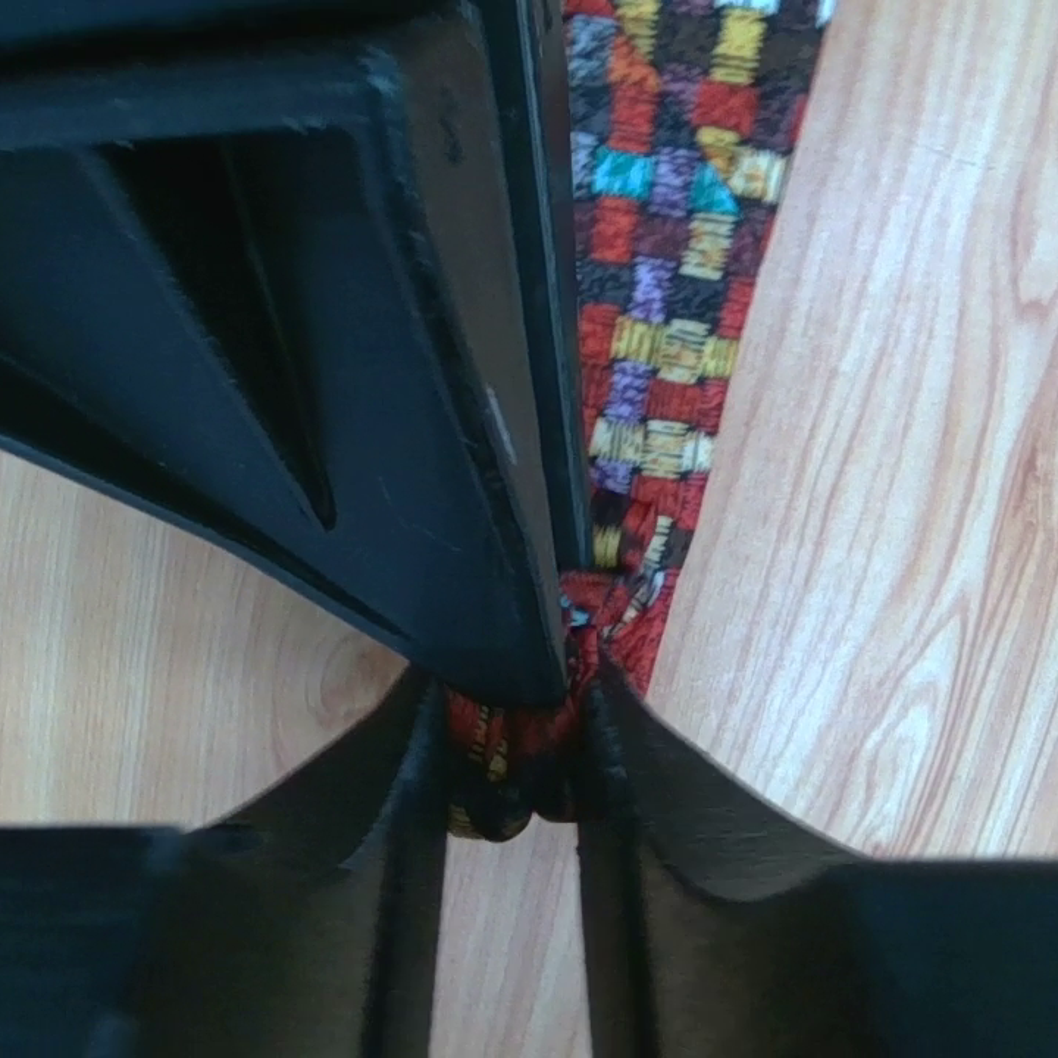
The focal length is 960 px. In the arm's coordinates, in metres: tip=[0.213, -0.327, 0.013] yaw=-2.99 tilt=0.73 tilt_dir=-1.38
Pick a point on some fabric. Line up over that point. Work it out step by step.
Fabric: at (688, 68)
Where the gripper would land: (518, 648)
Gap right in the picture ≈ 0.024 m
Gap up in the picture ≈ 0.088 m
Picture right, in the arm's axes = (cos(yaw), sin(yaw)) = (cos(-2.99), sin(-2.99)) = (-0.989, -0.151)
Picture up, in the arm's axes = (-sin(yaw), cos(yaw)) = (0.151, -0.989)
Move = gap right × picture right + gap up × picture up = 0.024 × (-0.989, -0.151) + 0.088 × (0.151, -0.989) = (-0.010, -0.091) m
New position = tip + move = (0.213, -0.327) + (-0.010, -0.091) = (0.203, -0.418) m
Length of the move = √((-0.010)² + (-0.091)²) = 0.092 m
Lined up before the move (within 0.02 m)? 0.092 ≥ 0.02, so no
